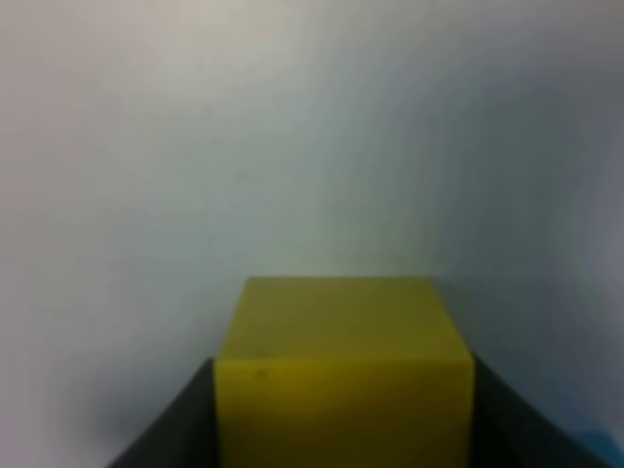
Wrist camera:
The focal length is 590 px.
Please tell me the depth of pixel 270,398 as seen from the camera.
I'd estimate 9.8cm.
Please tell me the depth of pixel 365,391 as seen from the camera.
I'd estimate 9.7cm.
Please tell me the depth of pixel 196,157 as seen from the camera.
I'd estimate 12.7cm.
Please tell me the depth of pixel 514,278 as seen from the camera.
I'd estimate 13.5cm.
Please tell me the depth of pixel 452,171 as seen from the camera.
I'd estimate 12.8cm.
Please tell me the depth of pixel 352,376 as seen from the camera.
I'd estimate 9.7cm.
